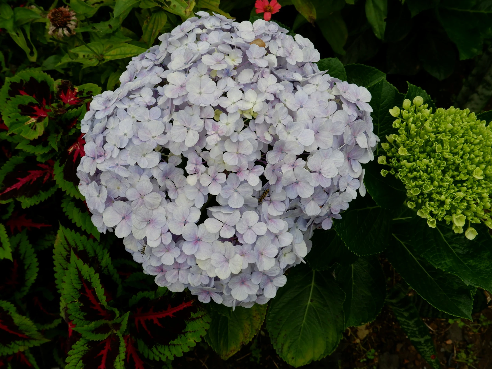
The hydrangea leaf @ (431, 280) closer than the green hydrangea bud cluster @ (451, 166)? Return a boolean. false
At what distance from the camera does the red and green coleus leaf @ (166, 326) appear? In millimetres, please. Close to 397 mm.
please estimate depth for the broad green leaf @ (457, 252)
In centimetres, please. Around 36.0 cm.
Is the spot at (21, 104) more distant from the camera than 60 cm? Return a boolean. false
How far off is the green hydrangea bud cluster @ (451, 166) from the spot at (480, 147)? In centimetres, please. They're about 2.2 cm apart.
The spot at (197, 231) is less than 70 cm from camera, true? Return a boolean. true
